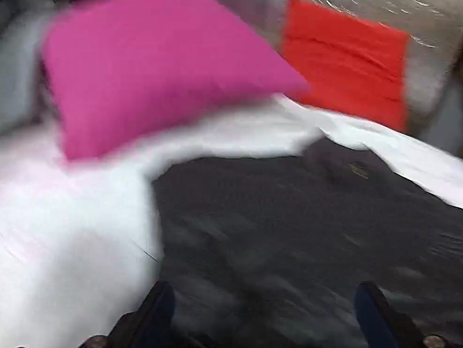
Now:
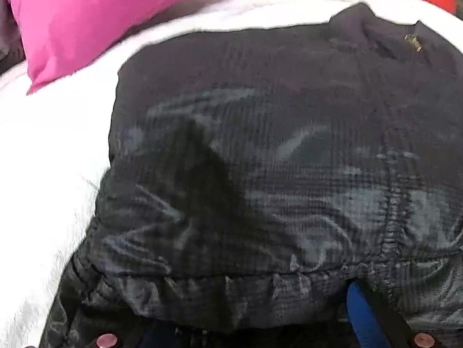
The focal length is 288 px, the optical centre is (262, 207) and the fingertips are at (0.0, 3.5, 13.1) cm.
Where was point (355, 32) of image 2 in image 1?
[318, 164]
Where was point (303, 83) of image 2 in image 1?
[280, 213]
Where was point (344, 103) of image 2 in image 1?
[307, 229]
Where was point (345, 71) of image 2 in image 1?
[309, 201]
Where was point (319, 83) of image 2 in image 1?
[292, 212]
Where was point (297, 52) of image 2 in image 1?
[277, 183]
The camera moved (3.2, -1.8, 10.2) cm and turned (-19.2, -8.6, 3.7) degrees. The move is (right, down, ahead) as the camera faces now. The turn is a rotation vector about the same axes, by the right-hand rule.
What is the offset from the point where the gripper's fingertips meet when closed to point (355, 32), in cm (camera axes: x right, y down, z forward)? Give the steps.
In image 1: (318, 164)
Lens distortion: too large to triangulate
Depth ≈ 23.8 cm
Right of the camera ≈ 9.2 cm
Down from the camera ≈ -17.4 cm
From the fingertips = (right, down, depth) − fingertips = (9.2, -17.4, 23.8) − (0.0, 3.5, 13.1) = (9.2, -20.9, 10.7) cm
Between the fingers? no
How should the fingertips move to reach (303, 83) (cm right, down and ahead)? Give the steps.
In image 1: (280, 213)
Lens distortion: too large to triangulate
Depth ≈ 14.8 cm
Right of the camera ≈ 2.3 cm
Down from the camera ≈ -6.8 cm
From the fingertips = (right, down, depth) − fingertips = (2.3, -6.8, 14.8) − (0.0, 3.5, 13.1) = (2.3, -10.3, 1.7) cm
Between the fingers? no
